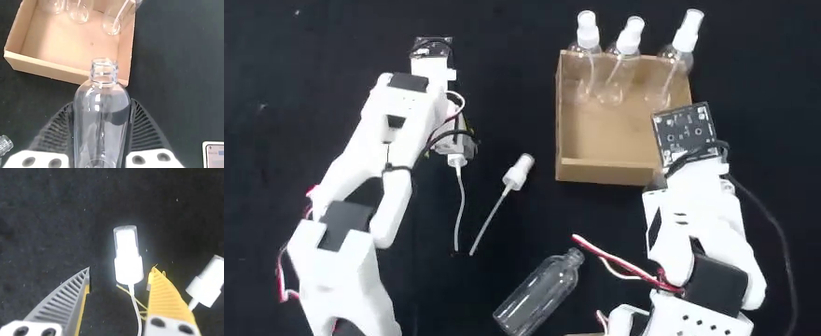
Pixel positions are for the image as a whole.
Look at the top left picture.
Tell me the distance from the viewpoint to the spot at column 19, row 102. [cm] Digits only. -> 21.0
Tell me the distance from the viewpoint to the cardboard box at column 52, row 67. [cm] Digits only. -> 18.8
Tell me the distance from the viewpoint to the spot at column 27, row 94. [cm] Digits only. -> 21.5
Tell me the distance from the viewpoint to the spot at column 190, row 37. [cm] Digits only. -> 33.8
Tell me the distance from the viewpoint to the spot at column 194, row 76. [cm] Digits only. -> 32.3
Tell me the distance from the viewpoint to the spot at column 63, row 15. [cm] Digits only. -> 25.6
